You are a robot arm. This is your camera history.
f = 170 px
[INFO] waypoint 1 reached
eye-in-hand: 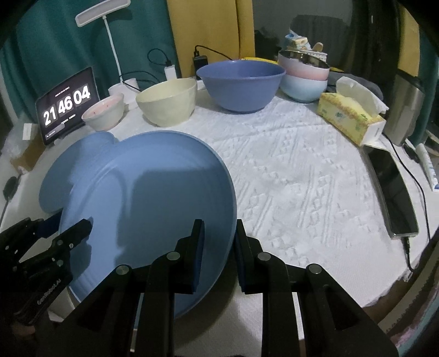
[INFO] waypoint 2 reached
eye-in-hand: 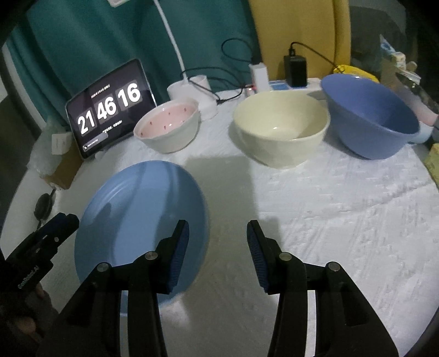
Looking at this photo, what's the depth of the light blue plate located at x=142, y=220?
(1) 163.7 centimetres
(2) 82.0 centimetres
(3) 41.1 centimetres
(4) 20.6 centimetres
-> (4)
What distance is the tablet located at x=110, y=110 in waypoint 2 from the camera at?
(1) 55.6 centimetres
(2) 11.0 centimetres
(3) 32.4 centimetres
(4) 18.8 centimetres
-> (3)
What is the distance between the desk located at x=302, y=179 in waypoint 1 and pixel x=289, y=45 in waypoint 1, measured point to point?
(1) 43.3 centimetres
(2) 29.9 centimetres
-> (1)
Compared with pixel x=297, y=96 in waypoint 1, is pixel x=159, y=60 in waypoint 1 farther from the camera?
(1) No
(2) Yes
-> (2)
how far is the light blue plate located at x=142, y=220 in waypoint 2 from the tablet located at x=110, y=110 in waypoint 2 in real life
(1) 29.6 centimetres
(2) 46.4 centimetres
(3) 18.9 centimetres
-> (1)
